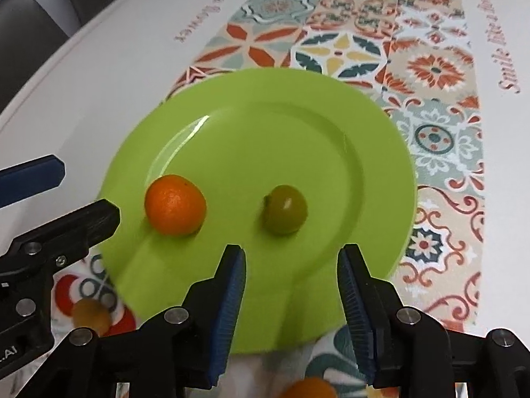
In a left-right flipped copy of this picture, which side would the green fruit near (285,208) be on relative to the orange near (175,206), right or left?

Left.

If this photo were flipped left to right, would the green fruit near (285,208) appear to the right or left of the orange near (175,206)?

Left.

